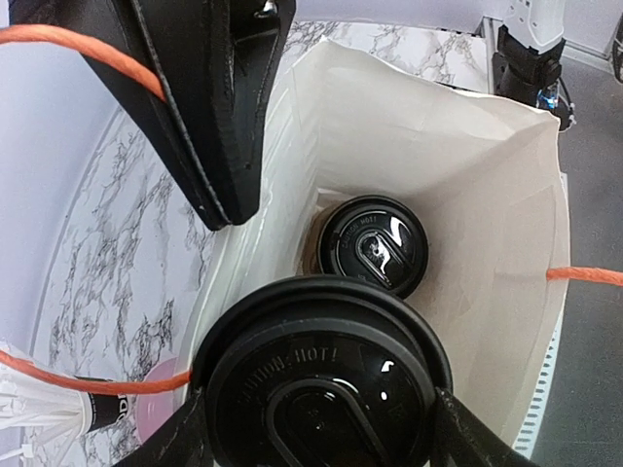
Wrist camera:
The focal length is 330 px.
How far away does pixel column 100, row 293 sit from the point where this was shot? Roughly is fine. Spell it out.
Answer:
forty-six centimetres
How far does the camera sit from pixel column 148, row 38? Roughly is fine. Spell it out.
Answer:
six centimetres
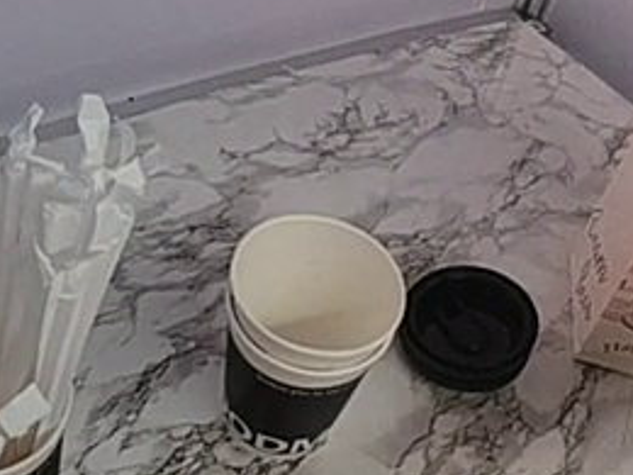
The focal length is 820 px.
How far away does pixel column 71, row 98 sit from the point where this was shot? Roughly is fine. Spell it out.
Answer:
sixty-five centimetres
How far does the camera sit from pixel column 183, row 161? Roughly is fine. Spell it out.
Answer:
sixty-three centimetres
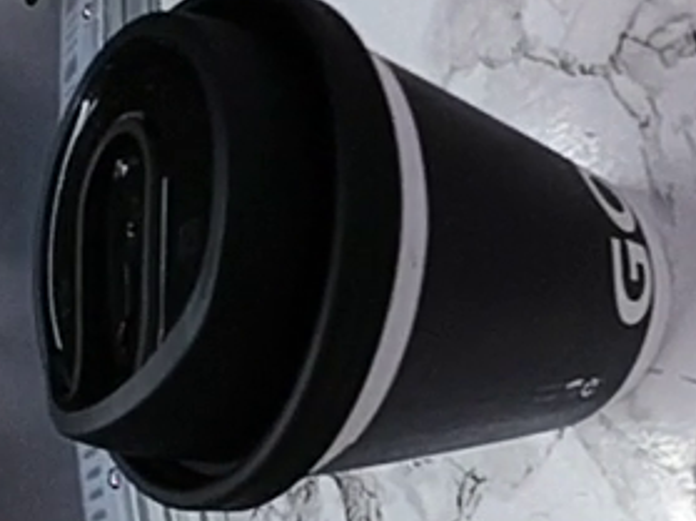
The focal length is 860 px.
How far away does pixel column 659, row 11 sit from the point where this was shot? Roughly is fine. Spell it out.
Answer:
twenty centimetres
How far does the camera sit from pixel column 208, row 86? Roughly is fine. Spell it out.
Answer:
twelve centimetres
